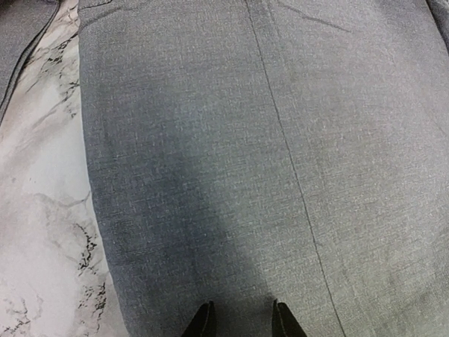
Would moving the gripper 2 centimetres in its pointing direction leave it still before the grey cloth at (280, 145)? Yep.
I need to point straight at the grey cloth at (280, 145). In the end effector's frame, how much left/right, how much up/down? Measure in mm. right 15 and up 58
